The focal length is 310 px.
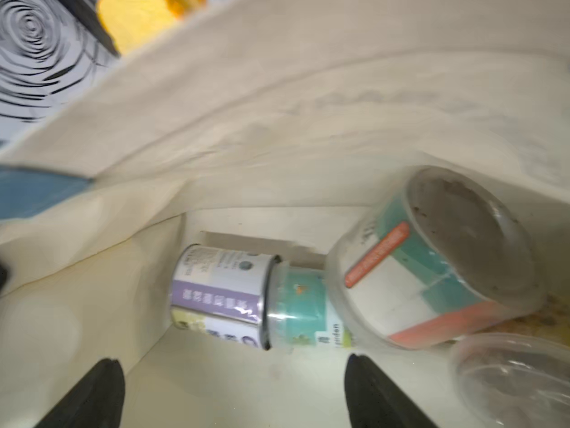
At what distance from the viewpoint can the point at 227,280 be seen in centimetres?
25.3

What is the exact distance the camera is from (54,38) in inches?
19.84

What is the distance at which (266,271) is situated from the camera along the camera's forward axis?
0.842 feet

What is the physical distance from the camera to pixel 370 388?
0.280 ft

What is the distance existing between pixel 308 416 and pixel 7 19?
701mm

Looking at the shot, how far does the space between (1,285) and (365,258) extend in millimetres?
195

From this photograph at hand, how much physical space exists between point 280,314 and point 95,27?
0.648 m

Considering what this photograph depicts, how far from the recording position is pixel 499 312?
175mm

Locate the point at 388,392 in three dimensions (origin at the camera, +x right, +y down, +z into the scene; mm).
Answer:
(24, 41, 82)

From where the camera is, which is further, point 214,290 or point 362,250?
point 214,290

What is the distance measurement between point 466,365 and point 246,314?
141 mm

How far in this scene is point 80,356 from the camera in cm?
17.5

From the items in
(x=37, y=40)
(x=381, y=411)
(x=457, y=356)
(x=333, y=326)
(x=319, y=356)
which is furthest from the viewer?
(x=37, y=40)

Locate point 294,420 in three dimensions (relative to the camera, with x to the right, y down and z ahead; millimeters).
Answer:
(4, 145, 243)

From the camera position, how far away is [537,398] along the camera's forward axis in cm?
18.6

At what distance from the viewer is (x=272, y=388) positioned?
0.844 feet

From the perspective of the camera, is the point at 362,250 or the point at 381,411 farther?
the point at 362,250

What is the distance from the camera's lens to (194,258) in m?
0.265

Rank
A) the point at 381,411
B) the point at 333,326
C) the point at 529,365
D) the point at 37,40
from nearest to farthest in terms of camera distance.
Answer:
the point at 381,411 → the point at 529,365 → the point at 333,326 → the point at 37,40

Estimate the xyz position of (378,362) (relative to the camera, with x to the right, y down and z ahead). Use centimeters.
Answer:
(6.6, 10.1, 24.5)

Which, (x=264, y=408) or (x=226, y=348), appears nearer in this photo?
(x=264, y=408)

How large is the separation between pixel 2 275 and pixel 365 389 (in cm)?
15.4

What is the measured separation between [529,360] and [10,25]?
753mm
